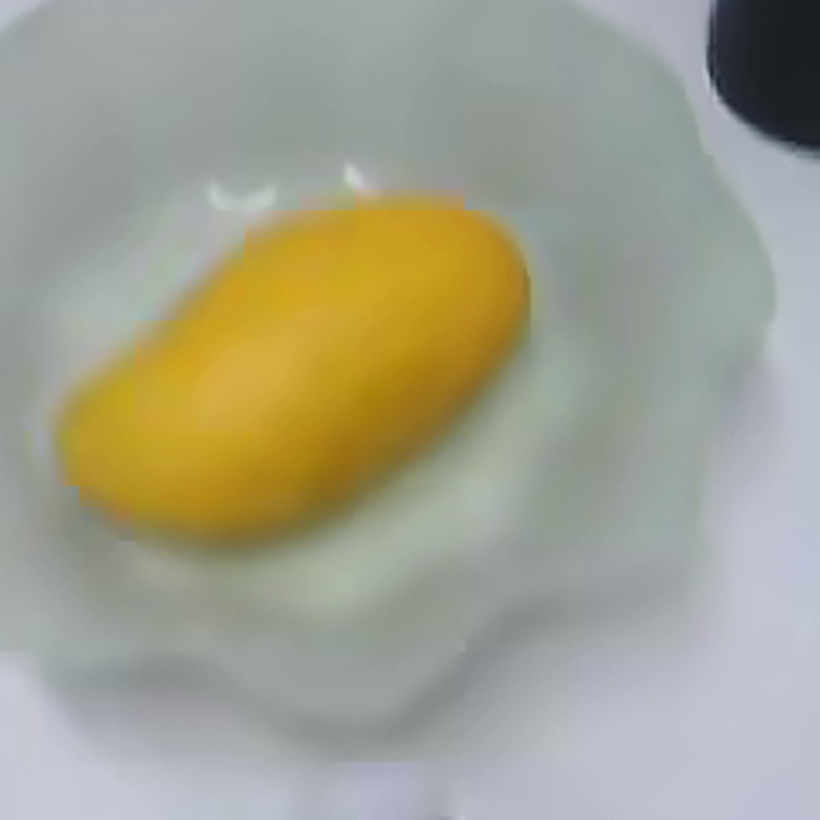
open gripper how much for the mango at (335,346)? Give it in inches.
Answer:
Roughly 2.4 in.
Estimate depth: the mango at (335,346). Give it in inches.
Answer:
About 14.7 in from the camera.
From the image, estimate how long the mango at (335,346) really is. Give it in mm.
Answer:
I'd put the mango at (335,346) at 109 mm.
